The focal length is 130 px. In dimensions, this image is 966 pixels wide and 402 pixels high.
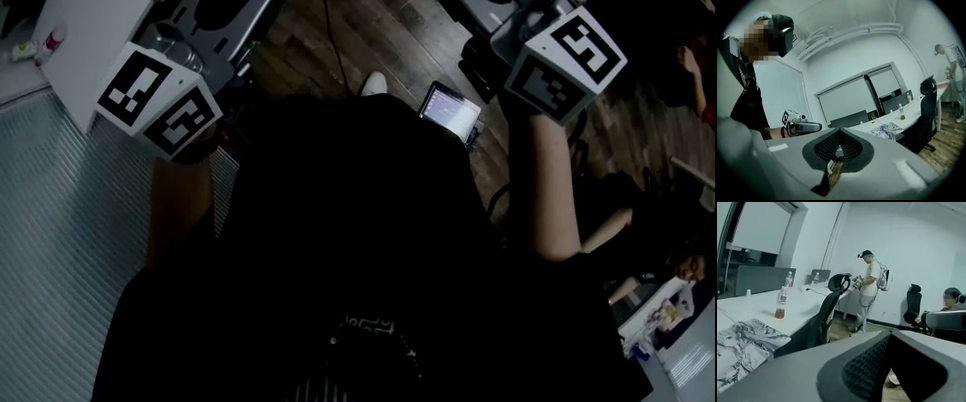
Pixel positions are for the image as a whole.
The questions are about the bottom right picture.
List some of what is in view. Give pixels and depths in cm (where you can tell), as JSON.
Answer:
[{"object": "black chair", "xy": [825, 308], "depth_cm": 106.9}, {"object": "bottle", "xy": [781, 302], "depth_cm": 91.7}, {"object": "distant person", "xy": [870, 280]}]

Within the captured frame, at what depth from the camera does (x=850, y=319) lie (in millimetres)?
3096

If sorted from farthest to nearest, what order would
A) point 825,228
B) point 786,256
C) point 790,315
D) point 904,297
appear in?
point 904,297 > point 825,228 > point 786,256 > point 790,315

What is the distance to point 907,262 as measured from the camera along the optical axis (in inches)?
98.40

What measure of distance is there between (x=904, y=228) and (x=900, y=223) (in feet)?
0.54

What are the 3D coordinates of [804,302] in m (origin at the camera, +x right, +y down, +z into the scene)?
(-0.363, 0.014, 1.360)

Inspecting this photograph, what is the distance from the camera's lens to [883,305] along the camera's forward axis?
9.362ft

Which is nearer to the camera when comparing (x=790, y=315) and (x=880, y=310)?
(x=790, y=315)

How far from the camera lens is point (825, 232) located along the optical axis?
7.151 feet

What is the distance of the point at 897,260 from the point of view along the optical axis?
2541 mm

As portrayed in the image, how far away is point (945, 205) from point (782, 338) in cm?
367.3

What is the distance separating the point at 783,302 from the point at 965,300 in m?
0.98

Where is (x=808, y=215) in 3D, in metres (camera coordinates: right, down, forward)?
(-0.494, -1.075, 1.508)

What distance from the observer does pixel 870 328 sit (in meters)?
2.89

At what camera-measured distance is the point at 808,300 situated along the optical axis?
1452mm

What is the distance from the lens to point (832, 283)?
105.8 centimetres

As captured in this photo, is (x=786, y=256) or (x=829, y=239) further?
(x=829, y=239)

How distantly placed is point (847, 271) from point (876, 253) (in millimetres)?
760
